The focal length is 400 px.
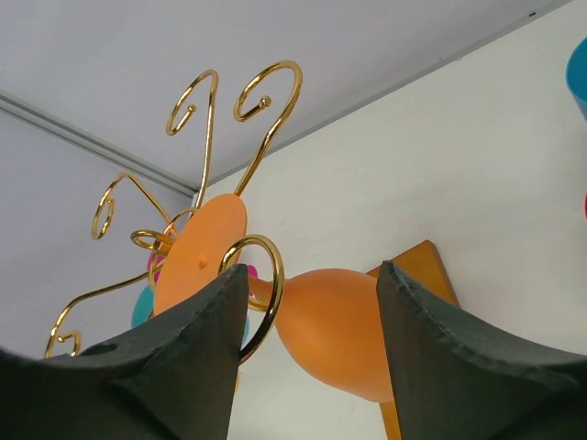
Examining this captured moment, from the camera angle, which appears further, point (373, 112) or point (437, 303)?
point (373, 112)

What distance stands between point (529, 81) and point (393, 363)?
1.632ft

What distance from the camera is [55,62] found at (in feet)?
2.352

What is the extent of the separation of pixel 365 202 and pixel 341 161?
0.108 meters

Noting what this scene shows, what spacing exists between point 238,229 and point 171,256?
0.059 meters

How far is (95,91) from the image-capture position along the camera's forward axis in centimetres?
76.5

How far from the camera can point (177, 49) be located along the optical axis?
656mm

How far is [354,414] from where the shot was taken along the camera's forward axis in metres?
0.469

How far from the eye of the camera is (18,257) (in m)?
0.757

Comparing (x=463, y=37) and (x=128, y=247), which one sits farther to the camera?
(x=128, y=247)

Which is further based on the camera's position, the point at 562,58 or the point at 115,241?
the point at 115,241

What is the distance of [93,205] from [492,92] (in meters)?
0.796

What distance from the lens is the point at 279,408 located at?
0.556 meters

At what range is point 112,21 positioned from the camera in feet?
2.057

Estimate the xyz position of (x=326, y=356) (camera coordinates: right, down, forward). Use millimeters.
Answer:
(21, 83, 239)

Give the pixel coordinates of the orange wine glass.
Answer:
[331,330]

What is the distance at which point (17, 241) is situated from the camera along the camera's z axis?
764 mm

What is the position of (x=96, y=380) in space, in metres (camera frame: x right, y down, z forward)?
(-0.024, 0.019, 0.049)
